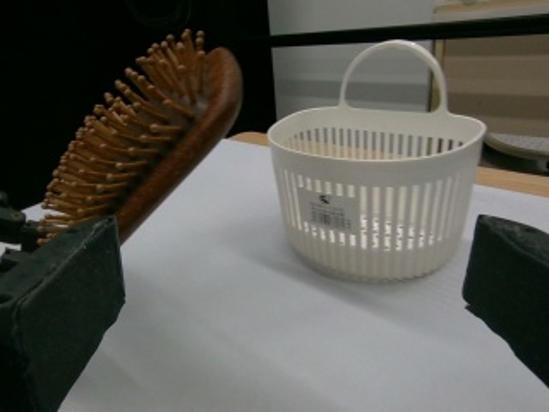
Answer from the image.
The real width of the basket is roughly 0.163 m.
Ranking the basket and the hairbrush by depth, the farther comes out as the basket.
